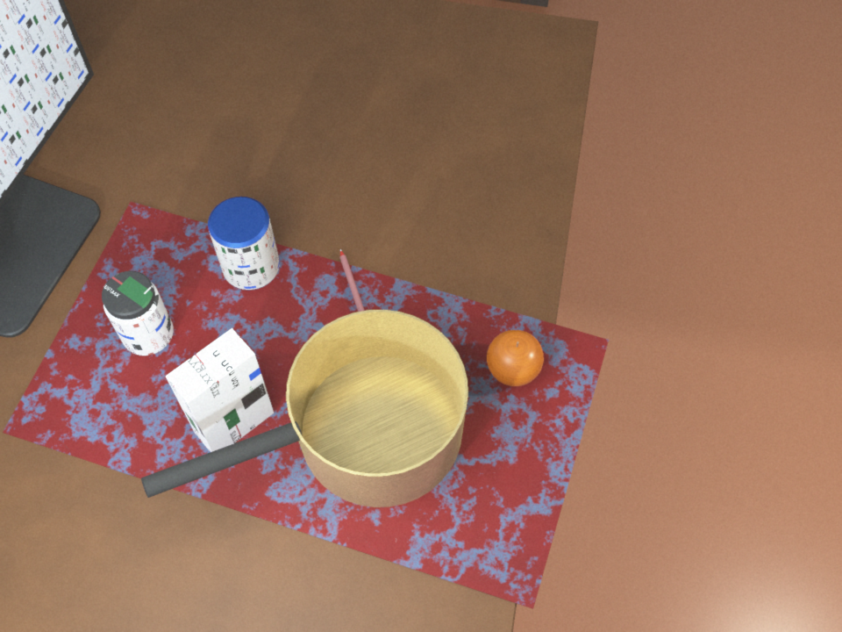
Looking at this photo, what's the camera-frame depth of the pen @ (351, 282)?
Around 1.35 metres
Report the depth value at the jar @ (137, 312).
Around 1.22 metres
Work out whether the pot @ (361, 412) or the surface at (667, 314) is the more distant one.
The surface at (667, 314)
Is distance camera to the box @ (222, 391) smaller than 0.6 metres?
No
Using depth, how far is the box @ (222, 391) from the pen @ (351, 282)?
Around 0.27 metres
